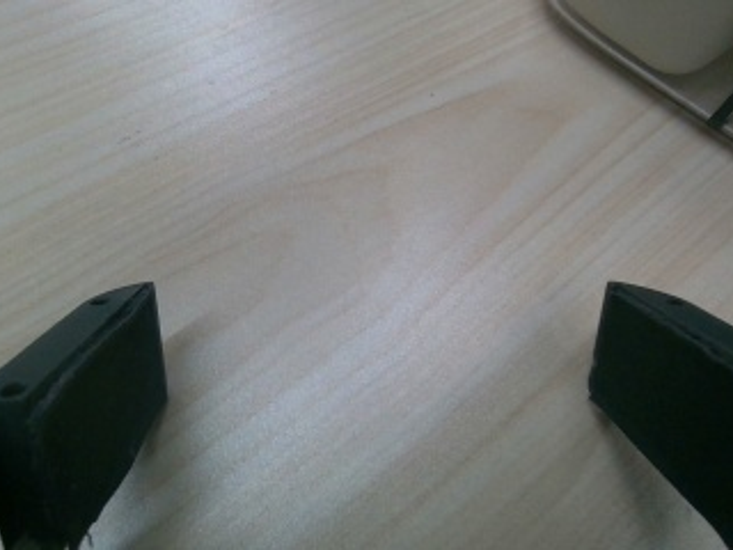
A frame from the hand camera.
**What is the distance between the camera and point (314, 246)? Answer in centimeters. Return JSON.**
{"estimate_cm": 11.5}

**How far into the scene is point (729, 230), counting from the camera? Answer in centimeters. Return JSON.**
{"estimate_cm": 12.6}

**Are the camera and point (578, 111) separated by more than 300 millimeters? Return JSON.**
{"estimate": false}

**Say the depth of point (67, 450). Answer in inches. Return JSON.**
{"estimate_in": 2.3}

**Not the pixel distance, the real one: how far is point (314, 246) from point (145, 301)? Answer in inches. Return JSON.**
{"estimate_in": 1.8}

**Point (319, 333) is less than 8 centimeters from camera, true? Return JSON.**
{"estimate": false}

